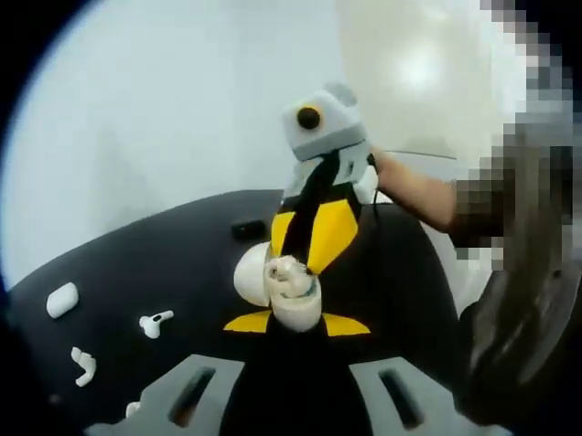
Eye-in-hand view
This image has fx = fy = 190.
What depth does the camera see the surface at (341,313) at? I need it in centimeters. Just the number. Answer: 12.5
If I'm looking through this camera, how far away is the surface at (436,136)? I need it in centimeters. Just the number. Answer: 46.5
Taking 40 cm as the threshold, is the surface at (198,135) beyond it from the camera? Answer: yes
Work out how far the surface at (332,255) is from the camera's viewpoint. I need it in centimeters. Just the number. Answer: 11.6
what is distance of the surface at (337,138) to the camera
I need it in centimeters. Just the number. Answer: 17.3
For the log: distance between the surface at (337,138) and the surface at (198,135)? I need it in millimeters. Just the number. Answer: 643
